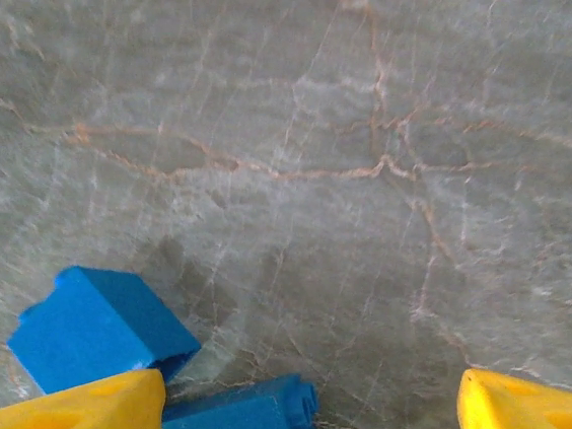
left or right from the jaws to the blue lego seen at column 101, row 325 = left
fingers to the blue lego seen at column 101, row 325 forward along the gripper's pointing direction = 0.9 in
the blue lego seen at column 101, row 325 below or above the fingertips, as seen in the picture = above
